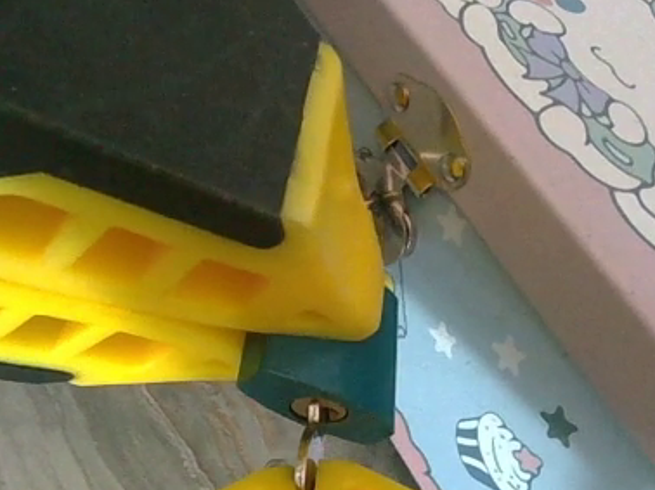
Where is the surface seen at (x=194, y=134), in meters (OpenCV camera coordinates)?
(-0.012, -0.010, 0.060)

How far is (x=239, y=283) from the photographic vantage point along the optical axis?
0.078m

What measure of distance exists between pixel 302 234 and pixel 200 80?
0.059 feet

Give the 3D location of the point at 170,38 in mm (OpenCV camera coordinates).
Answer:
(-15, -19, 62)

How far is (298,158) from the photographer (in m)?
0.071

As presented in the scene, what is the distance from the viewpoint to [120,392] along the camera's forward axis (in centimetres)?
15.3

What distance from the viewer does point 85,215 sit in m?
0.058

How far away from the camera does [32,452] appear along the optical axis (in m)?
0.141

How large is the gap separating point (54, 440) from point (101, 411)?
11 mm

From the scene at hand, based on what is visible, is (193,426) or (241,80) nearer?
(241,80)

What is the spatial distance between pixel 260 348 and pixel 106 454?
0.076 m

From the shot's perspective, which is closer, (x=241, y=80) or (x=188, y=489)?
(x=241, y=80)

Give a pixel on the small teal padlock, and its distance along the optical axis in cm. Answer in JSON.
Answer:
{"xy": [331, 373], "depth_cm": 9.0}

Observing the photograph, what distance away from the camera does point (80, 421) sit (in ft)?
0.482

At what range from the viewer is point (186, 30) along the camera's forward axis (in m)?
0.065

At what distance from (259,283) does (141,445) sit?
8.8 centimetres

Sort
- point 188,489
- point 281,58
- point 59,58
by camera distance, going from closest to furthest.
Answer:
1. point 59,58
2. point 281,58
3. point 188,489

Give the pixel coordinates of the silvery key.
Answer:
(307, 451)

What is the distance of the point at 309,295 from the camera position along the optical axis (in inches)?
3.14

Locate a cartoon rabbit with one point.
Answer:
(610, 90)
